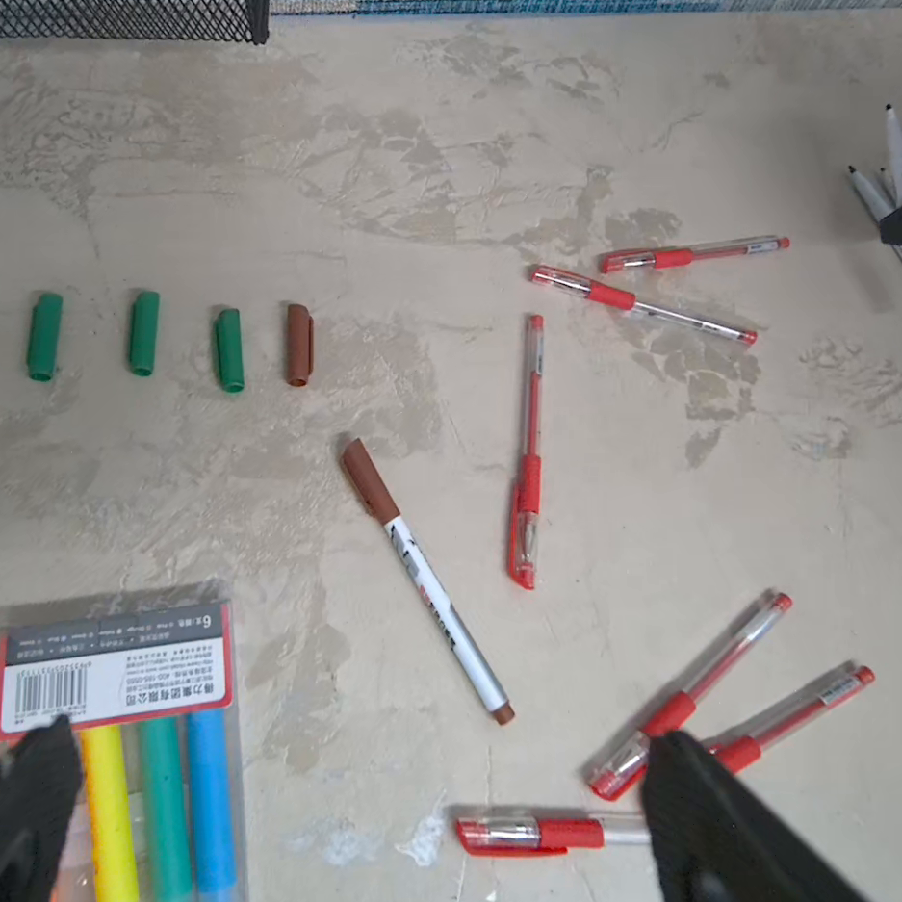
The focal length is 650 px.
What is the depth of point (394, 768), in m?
0.28
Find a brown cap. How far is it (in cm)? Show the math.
Position in the image: (360, 467)
Edges: (348, 445), (388, 522)
Size in pixels = √((388 − 348)² + (522 − 445)²) = 87 px
Actual size ≈ 4.1 cm
Distance from the camera = focal length × actual size ÷ size in pixels = 650 × 4.1 ÷ 87 = 30.6 cm
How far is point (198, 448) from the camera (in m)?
0.32
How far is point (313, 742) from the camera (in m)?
0.28
